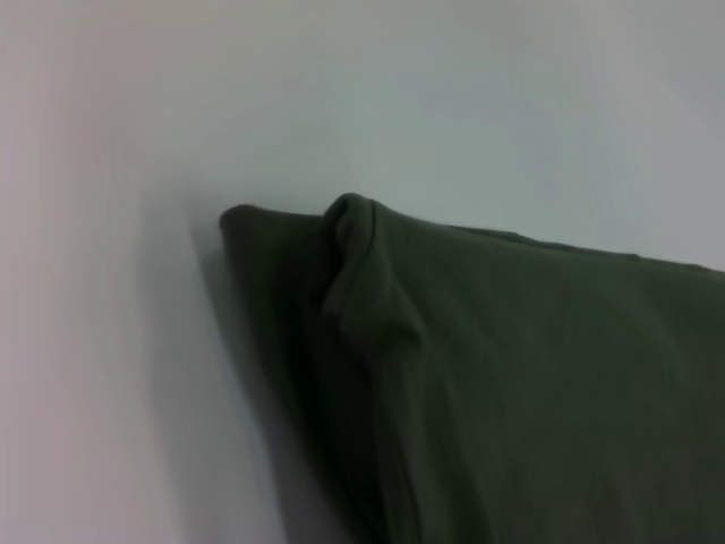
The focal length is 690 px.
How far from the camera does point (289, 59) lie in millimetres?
270

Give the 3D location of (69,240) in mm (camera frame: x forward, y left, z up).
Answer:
(181, 74, 9)

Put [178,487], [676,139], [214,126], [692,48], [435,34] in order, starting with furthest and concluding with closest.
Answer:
[692,48], [676,139], [435,34], [214,126], [178,487]

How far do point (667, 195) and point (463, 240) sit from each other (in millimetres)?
266

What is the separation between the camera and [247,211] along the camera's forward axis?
0.693ft

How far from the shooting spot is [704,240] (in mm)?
472

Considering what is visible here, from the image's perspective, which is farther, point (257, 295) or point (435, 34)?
point (435, 34)

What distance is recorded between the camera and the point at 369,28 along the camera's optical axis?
1.035 ft

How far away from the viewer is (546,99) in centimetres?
40.5

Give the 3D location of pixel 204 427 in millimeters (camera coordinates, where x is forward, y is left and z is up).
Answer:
(183, 40, -40)

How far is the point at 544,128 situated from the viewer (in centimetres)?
38.7

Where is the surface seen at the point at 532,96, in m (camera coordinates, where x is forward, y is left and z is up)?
(0.394, -0.101, 0.102)

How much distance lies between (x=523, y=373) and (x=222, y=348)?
12.1cm

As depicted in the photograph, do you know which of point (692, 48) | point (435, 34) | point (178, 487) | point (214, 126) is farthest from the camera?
point (692, 48)

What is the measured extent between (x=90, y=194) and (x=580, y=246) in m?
0.250

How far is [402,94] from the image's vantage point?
31.0 centimetres

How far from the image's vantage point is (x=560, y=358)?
0.916 ft

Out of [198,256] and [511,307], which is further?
[511,307]

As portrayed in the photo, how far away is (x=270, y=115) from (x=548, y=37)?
0.270 meters

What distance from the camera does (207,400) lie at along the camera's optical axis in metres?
0.187

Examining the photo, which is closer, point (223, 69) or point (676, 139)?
point (223, 69)

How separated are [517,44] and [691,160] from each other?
0.204 metres

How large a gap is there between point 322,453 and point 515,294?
0.111m
